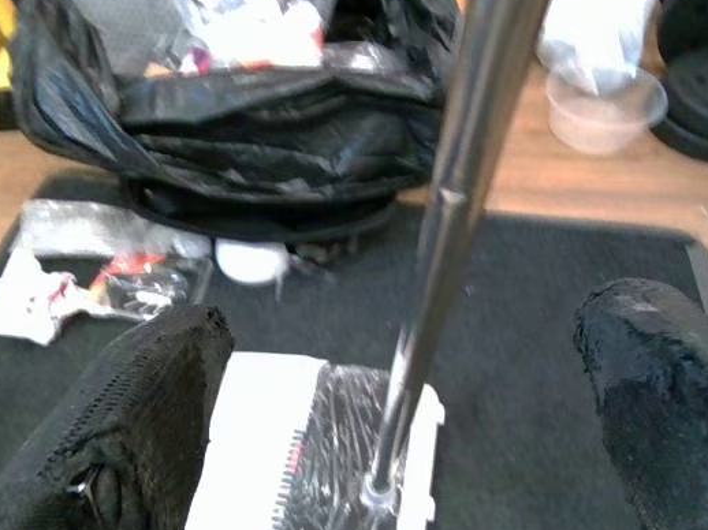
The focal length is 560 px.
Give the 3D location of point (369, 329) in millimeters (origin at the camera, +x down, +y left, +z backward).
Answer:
(75, -17, -646)

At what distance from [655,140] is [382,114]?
496 millimetres

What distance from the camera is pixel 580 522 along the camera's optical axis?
20.38 inches

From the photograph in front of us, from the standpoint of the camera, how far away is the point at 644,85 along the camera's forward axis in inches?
33.53

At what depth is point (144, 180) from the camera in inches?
25.37

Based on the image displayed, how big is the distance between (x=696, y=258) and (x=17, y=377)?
0.830m

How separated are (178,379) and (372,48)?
0.579 m

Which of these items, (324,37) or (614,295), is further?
(324,37)

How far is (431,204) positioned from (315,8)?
603 mm

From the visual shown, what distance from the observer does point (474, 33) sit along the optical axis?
4.05 inches

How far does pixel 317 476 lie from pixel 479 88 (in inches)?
16.76

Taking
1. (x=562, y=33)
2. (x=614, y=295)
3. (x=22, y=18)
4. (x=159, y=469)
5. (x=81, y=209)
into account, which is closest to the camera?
(x=159, y=469)

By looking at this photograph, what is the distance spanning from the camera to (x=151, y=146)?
57.4 centimetres

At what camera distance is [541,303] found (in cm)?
66.3

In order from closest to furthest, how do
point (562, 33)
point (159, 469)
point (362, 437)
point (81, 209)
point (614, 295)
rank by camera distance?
point (159, 469)
point (614, 295)
point (362, 437)
point (81, 209)
point (562, 33)

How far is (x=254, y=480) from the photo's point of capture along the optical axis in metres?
0.537

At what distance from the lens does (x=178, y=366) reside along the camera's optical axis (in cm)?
7.8

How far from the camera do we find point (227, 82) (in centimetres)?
56.7

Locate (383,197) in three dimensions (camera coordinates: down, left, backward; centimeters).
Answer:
(-7.9, -3.4, -65.5)

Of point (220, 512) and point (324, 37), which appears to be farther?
point (324, 37)

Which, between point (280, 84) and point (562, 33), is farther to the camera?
point (562, 33)

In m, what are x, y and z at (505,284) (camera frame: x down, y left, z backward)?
(0.024, -0.183, -0.682)

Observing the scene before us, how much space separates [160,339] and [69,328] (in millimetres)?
660
